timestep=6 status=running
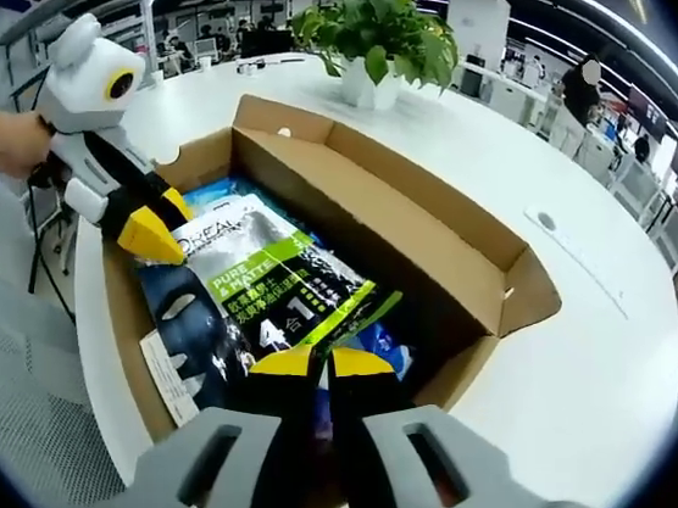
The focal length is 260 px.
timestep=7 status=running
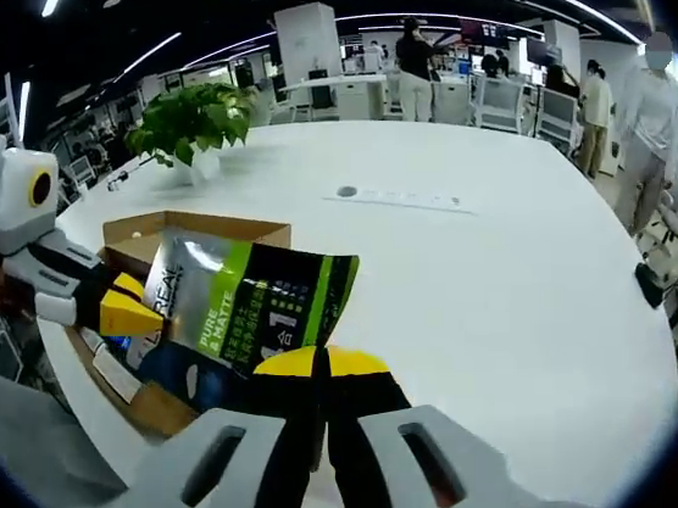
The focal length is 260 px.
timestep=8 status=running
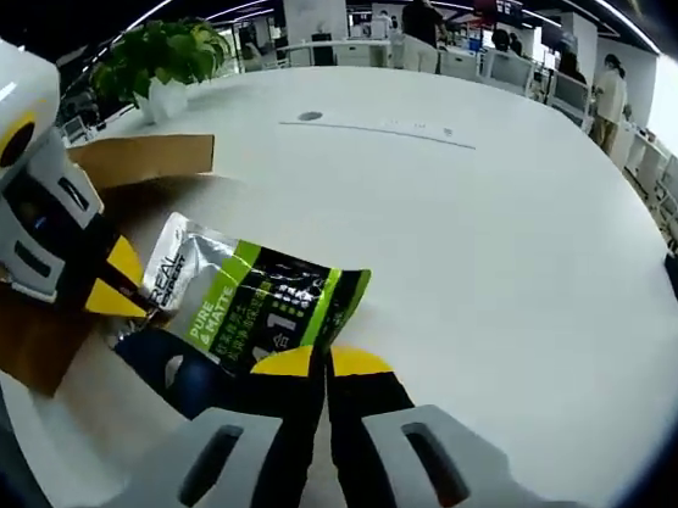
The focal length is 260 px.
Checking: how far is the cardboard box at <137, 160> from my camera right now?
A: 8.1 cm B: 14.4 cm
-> B: 14.4 cm
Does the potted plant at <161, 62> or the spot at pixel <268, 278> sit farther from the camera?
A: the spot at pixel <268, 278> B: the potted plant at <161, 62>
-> B: the potted plant at <161, 62>
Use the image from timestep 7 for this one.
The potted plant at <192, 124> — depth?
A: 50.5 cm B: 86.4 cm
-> A: 50.5 cm
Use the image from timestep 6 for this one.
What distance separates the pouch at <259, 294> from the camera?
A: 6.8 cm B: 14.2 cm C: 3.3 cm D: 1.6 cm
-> B: 14.2 cm
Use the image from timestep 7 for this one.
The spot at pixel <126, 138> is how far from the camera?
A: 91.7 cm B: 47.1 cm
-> B: 47.1 cm
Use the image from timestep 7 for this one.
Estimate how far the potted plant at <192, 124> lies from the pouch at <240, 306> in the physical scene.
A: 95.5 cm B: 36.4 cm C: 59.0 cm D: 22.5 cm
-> C: 59.0 cm
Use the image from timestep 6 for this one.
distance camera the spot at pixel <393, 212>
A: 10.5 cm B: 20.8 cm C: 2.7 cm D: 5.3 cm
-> B: 20.8 cm
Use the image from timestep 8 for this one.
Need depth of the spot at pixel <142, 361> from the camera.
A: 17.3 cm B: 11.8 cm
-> B: 11.8 cm
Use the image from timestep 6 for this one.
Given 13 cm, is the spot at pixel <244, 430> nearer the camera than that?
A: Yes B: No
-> A: Yes
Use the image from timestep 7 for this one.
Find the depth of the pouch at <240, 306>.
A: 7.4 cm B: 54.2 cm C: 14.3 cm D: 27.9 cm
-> C: 14.3 cm
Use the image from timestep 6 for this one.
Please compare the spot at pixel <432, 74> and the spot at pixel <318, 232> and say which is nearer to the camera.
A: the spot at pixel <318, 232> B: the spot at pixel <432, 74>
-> A: the spot at pixel <318, 232>
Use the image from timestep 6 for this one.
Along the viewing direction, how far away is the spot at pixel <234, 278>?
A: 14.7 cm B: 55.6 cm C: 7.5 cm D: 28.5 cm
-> A: 14.7 cm
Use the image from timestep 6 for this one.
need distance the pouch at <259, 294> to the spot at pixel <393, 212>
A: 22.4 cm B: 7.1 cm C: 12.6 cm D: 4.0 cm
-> C: 12.6 cm
